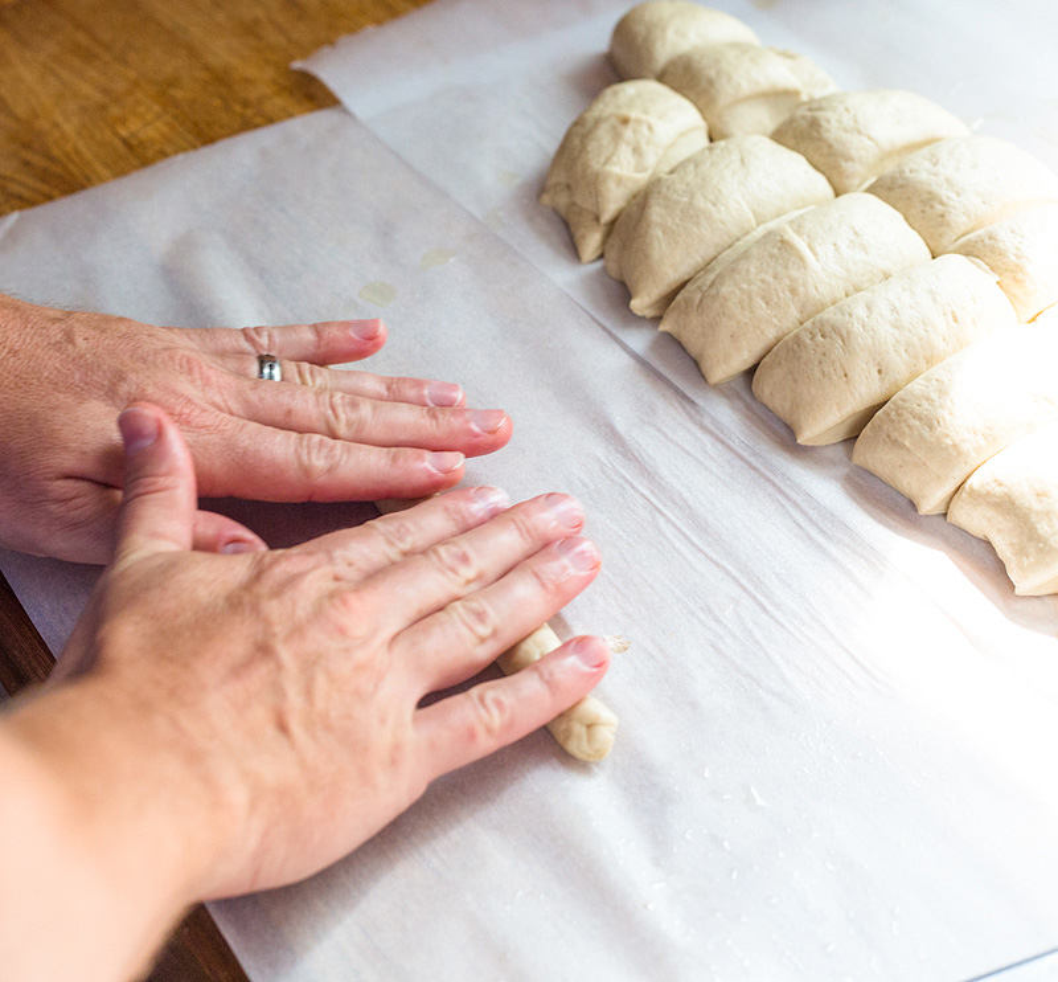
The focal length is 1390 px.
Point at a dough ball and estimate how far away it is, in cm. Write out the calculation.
Location: (877, 346)
Edge pixels: (771, 409), (993, 277)
Apparent span = √((993 − 771)² + (409 − 277)²) = 258 px
Actual span ≈ 10.0 cm
Depth = focal length × actual span / apparent span = 1390 × 10.0 / 258 = 53.9 cm
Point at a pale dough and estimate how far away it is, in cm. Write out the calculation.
Location: (788, 281)
Edge pixels: (680, 339), (899, 217)
Apparent span = √((899 − 680)² + (339 − 217)²) = 251 px
Actual span ≈ 10.1 cm
Depth = focal length × actual span / apparent span = 1390 × 10.1 / 251 = 55.9 cm
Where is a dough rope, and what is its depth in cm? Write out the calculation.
Location: (583, 714)
Edge pixels: (396, 499), (607, 753)
Apparent span = √((607 − 396)² + (753 − 499)²) = 330 px
Actual span ≈ 11.1 cm
Depth = focal length × actual span / apparent span = 1390 × 11.1 / 330 = 46.8 cm
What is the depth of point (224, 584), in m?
0.425
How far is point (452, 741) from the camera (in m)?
0.435
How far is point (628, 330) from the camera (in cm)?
60.4
